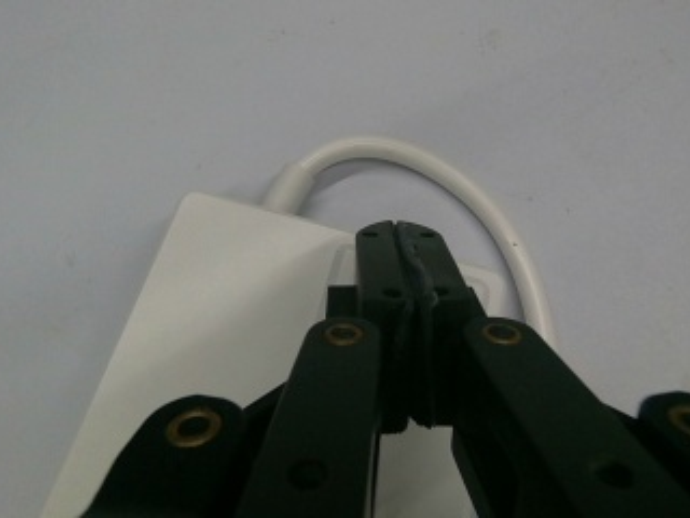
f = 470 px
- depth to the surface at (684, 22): 18.0 cm
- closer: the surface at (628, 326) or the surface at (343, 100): the surface at (628, 326)
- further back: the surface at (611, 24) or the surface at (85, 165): the surface at (611, 24)
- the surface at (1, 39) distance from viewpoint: 16.6 cm
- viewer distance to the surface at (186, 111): 15.9 cm
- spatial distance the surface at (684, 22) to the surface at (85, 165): 22.9 cm
